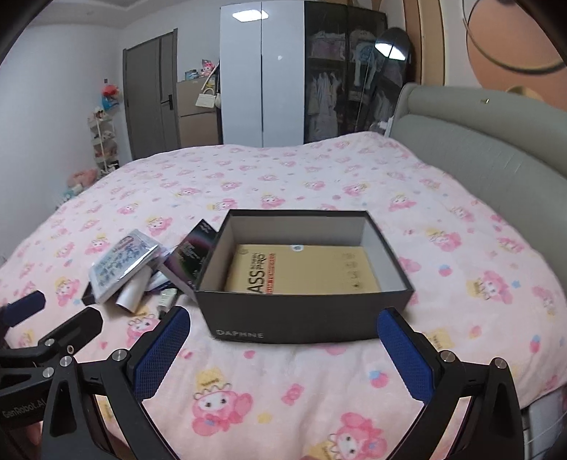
I'd like to know the distance between point [242, 427] and point [121, 112]. I need it in meters. Return JSON.
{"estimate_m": 3.34}

Find the depth of point [242, 427]. I need it in meters. Return JSON.
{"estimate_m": 0.19}

Give the depth of point [121, 112] relative to the camera. I need it in meters. Return JSON.
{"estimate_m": 2.07}

